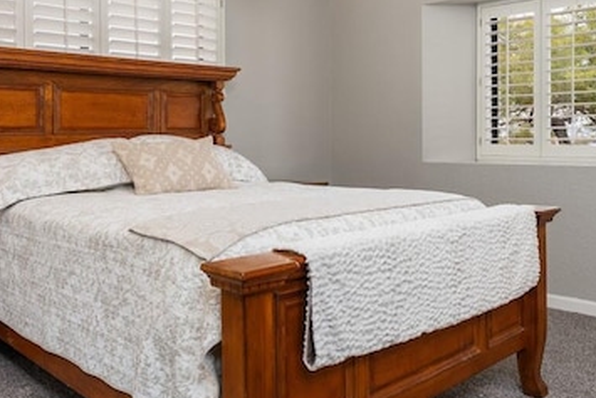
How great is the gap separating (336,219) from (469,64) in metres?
2.76

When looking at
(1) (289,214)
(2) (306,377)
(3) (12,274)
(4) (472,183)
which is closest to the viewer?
(2) (306,377)

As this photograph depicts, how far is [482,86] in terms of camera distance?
4.39 m

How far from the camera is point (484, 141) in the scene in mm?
4399

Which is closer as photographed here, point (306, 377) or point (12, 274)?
point (306, 377)

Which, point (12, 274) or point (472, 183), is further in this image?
point (472, 183)

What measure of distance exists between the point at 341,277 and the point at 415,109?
293 cm

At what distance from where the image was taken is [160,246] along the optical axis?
5.96 ft

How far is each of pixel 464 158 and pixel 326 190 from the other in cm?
181

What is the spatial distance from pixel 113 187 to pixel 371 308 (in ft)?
5.85

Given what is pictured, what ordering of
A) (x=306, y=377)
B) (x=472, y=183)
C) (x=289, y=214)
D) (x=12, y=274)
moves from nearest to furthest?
(x=306, y=377), (x=289, y=214), (x=12, y=274), (x=472, y=183)

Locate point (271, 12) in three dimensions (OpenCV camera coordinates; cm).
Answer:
(-20, -138, 453)

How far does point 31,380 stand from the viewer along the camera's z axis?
9.09 ft

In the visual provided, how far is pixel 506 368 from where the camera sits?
292cm

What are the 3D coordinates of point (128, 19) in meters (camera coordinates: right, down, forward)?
(-1.03, -1.09, 3.71)

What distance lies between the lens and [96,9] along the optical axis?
3.57 m

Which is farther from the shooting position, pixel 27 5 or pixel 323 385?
pixel 27 5

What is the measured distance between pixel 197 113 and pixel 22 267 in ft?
5.85

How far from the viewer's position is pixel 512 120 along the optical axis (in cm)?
424

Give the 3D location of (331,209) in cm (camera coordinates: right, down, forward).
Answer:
(11, 3, 218)

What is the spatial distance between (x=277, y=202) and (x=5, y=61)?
173 cm

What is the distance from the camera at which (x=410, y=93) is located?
4433 millimetres

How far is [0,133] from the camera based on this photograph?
319 centimetres
